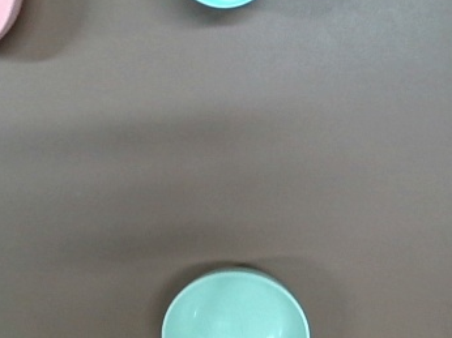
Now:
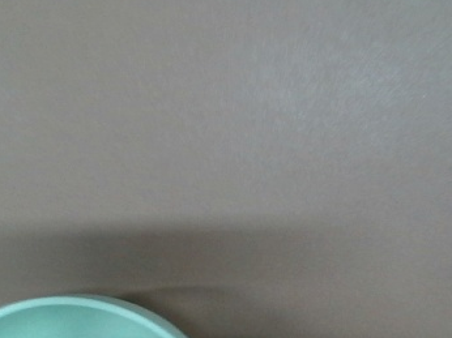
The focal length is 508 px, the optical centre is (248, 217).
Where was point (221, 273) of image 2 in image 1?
[298, 250]
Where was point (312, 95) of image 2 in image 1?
[343, 162]
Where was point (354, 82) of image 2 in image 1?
[364, 154]
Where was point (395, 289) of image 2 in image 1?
[385, 254]
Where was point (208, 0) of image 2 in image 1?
[288, 116]
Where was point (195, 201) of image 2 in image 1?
[284, 216]
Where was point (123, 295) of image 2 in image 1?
[248, 262]
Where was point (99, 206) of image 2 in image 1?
[235, 220]
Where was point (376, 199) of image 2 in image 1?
[376, 211]
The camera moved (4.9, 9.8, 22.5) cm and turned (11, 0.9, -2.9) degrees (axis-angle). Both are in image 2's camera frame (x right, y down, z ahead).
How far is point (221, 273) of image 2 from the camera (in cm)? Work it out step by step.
Same point in image 1: (298, 250)
Lens distortion: small
Without the rotation = (298, 250) rotated by (-11, -0.9, 2.9) degrees = (287, 353)
Disparity in y = 353 - 273 = 80 px
Pixels from centre = 353 - 217 = 136 px
Depth = (focal length * move down - pixels from centre * move ahead) / disparity = (508 * 9.8 - 136 * 22.5) / 80 = (4978.4 - 3060) / 80 = 1918.4 / 80 = 24.0 cm
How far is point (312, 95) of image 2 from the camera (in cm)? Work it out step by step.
Same point in image 1: (343, 162)
Lens distortion: small
Without the rotation = (343, 162) rotated by (-11, -0.9, 2.9) degrees = (335, 264)
Disparity in y = 264 - 95 = 169 px
Pixels from centre = 264 - 217 = 47 px
Depth = (focal length * move down - pixels from centre * move ahead) / disparity = (508 * 9.8 - 47 * 22.5) / 169 = (4978.4 - 1057.5) / 169 = 3920.9 / 169 = 23.2 cm
